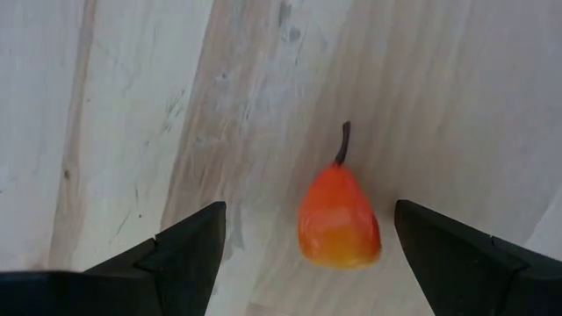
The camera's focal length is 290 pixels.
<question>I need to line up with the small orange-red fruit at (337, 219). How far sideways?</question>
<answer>0.7 centimeters right.</answer>
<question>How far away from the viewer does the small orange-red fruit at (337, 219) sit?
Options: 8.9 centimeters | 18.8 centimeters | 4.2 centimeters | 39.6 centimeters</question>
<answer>8.9 centimeters</answer>
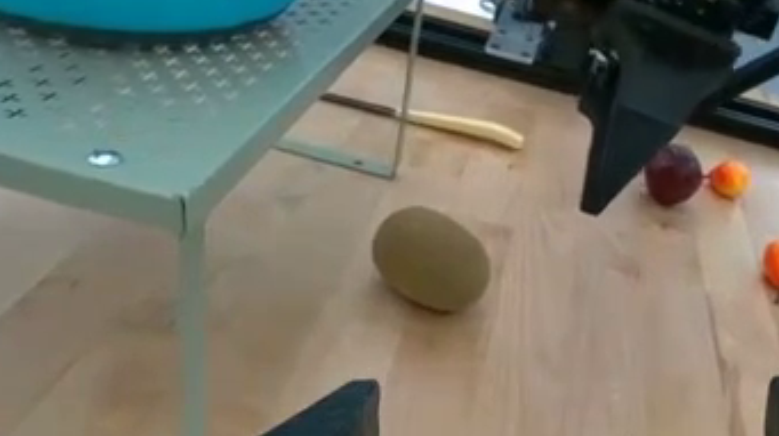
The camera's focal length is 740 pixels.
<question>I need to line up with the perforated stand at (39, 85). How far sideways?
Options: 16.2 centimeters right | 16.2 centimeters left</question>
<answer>16.2 centimeters left</answer>
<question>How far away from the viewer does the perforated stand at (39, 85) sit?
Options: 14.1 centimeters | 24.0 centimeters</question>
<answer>24.0 centimeters</answer>
